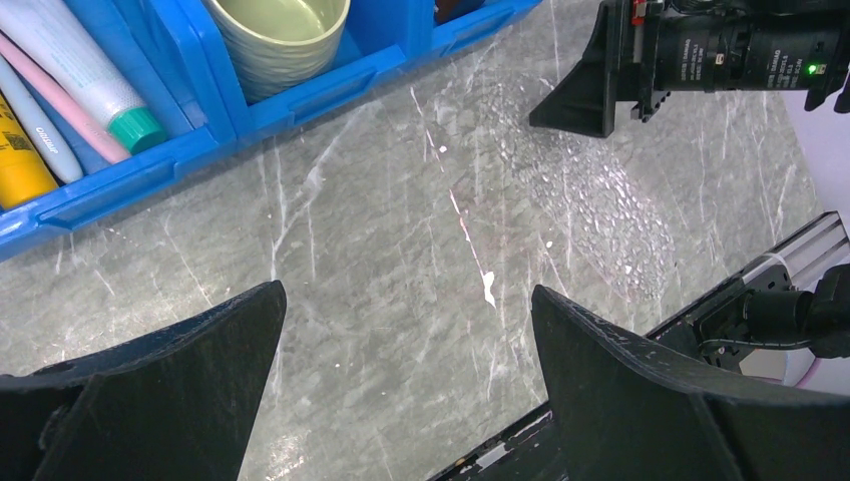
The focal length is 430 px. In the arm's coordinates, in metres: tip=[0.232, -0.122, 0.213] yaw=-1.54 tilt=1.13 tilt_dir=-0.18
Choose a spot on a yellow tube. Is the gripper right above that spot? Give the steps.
Yellow tube: pixel (27, 182)
Where the gripper would land: (309, 312)
Error right in the image ≈ -0.170 m
Error up in the image ≈ 0.067 m
Image right, in the arm's axes = (cos(yaw), sin(yaw)) = (cos(-1.54), sin(-1.54)) = (0.031, -1.000)
Image up, in the arm's axes = (-sin(yaw), cos(yaw)) = (1.000, 0.031)
Move = error right · image right + error up · image up = -0.170 · (0.031, -1.000) + 0.067 · (1.000, 0.031) = (0.062, 0.172) m
New position = tip + move = (0.232, -0.122) + (0.062, 0.172) = (0.294, 0.050) m
Length of the move = √(0.062² + 0.172²) = 0.183 m
Lined up (within 0.02 m)? 0.183 ≥ 0.02, so no
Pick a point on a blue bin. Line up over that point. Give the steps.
Blue bin: pixel (391, 25)
Where the gripper would land: (309, 312)
Error right in the image ≈ 0.036 m
Error up in the image ≈ 0.212 m
Image right, in the arm's axes = (cos(yaw), sin(yaw)) = (cos(-1.54), sin(-1.54)) = (0.031, -1.000)
Image up, in the arm's axes = (-sin(yaw), cos(yaw)) = (1.000, 0.031)
Move = error right · image right + error up · image up = 0.036 · (0.031, -1.000) + 0.212 · (1.000, 0.031) = (0.213, -0.029) m
New position = tip + move = (0.232, -0.122) + (0.213, -0.029) = (0.445, -0.151) m
Length of the move = √(0.213² + (-0.029)²) = 0.215 m
Lined up already (within 0.02 m)? 0.215 ≥ 0.02, so no
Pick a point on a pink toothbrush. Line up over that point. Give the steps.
Pink toothbrush: pixel (95, 135)
Where the gripper would land: (309, 312)
Error right in the image ≈ -0.147 m
Error up in the image ≈ 0.108 m
Image right, in the arm's axes = (cos(yaw), sin(yaw)) = (cos(-1.54), sin(-1.54)) = (0.031, -1.000)
Image up, in the arm's axes = (-sin(yaw), cos(yaw)) = (1.000, 0.031)
Move = error right · image right + error up · image up = -0.147 · (0.031, -1.000) + 0.108 · (1.000, 0.031) = (0.103, 0.150) m
New position = tip + move = (0.232, -0.122) + (0.103, 0.150) = (0.335, 0.028) m
Length of the move = √(0.103² + 0.150²) = 0.182 m
Lined up already (within 0.02 m)? 0.182 ≥ 0.02, so no
